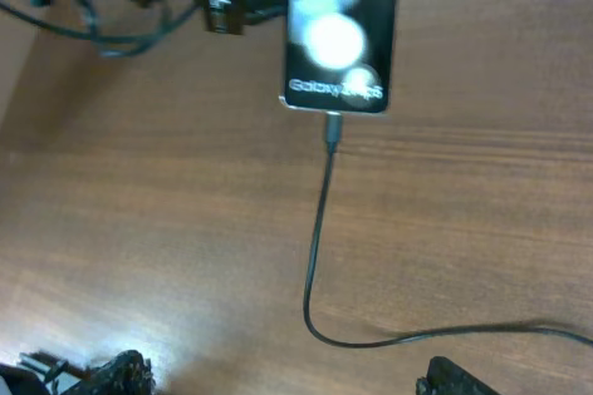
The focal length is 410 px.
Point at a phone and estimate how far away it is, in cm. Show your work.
Pixel: (339, 30)
Opposite edges: (285, 49), (390, 58)
Apparent size = √((390 - 285)² + (58 - 49)²) = 105 px
Actual size ≈ 6.9 cm
Depth = focal length · actual size / apparent size = 410 · 6.9 / 105 = 26.9 cm
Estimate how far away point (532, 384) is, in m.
0.324
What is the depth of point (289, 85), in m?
0.263
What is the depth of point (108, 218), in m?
0.605
